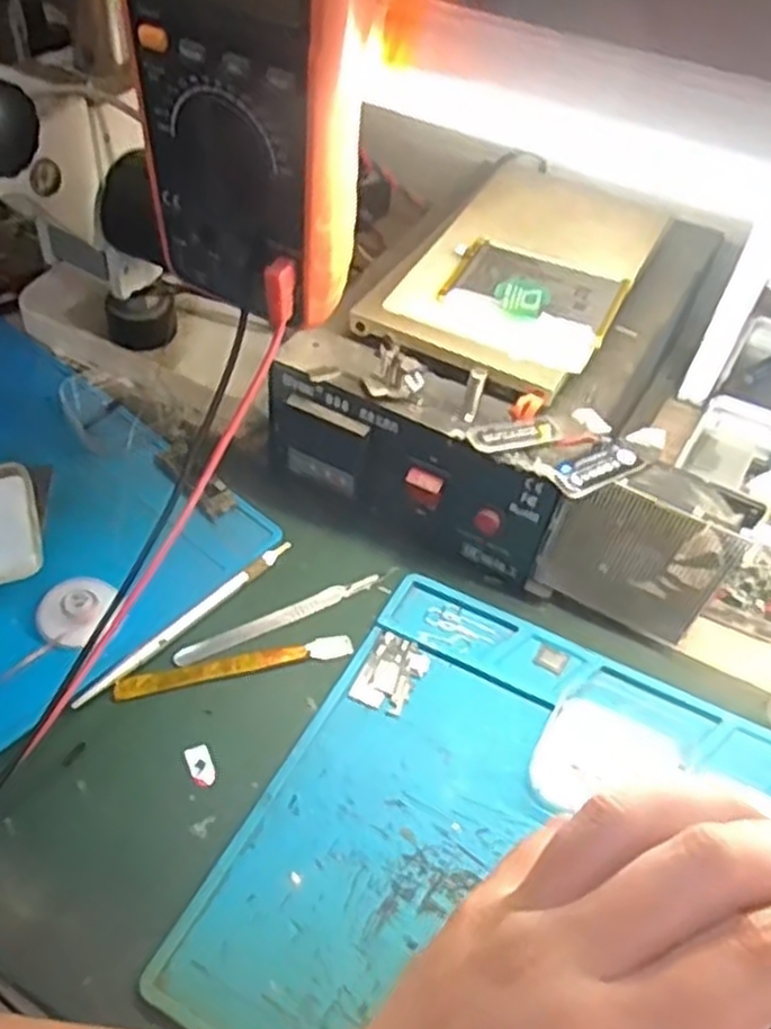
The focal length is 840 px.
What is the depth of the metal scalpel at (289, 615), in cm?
44.3
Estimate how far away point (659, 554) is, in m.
0.40
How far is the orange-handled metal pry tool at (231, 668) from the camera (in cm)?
42.1
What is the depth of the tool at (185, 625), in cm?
43.6
